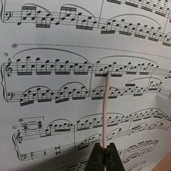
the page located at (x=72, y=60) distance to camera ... 6.8 cm
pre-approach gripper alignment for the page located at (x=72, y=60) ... 1.7 cm left, 6.8 cm up
